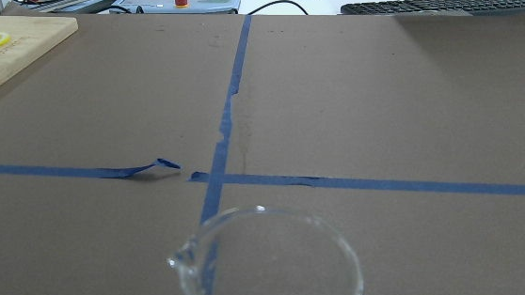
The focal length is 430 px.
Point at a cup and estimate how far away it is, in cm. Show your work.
Pixel: (258, 265)
Edge pixels: (169, 264), (358, 264)
Size in pixels = 358 - 169 = 189 px
Real size ~ 9.6 cm
Distance = focal length * real size / size in pixels = 430 * 9.6 / 189 = 21.8 cm
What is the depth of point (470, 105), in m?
0.386
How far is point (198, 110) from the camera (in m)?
0.387
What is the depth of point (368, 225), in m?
0.255
